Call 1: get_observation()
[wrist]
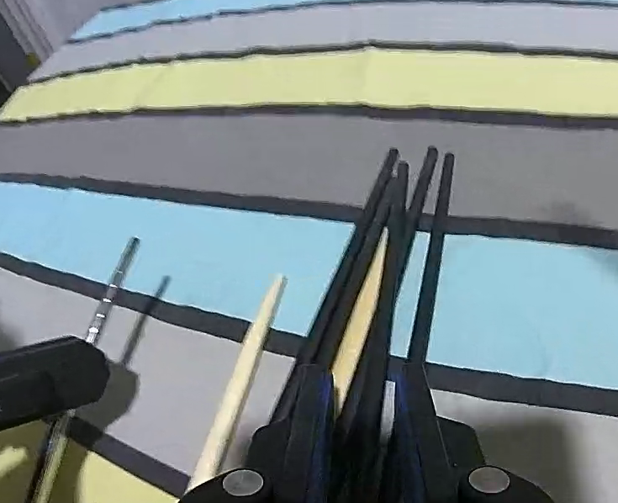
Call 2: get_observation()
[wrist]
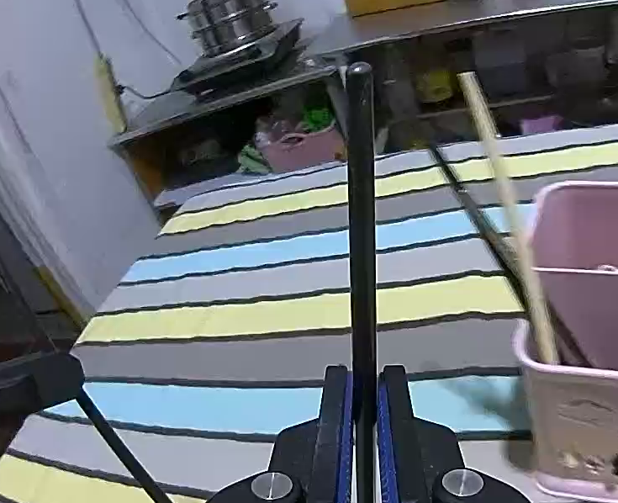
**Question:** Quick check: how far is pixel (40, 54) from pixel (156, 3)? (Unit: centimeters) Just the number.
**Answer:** 60.1

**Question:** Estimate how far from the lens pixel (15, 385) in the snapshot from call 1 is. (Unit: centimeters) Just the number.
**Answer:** 11.8

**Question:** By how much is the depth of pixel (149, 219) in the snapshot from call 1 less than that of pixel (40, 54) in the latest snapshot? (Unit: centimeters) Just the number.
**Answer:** 103.0

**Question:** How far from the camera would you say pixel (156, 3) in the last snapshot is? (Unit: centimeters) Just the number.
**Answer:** 168.7

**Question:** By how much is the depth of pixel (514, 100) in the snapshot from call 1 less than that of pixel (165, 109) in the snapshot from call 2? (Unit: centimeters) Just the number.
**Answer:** 129.9

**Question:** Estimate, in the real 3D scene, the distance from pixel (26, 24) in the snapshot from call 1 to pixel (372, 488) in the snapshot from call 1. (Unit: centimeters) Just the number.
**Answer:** 137.0

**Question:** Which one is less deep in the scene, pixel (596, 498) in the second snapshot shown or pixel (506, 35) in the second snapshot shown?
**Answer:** pixel (596, 498) in the second snapshot shown

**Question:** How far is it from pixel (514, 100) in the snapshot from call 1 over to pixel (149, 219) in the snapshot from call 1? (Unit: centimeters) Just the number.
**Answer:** 15.6

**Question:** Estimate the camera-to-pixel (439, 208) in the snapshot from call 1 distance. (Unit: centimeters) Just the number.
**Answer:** 16.6

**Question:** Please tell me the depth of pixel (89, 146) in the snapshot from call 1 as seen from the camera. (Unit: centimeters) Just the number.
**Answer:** 26.5

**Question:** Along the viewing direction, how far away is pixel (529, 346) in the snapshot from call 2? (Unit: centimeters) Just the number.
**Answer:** 20.9

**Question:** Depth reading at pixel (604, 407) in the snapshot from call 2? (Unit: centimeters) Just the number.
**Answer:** 18.6

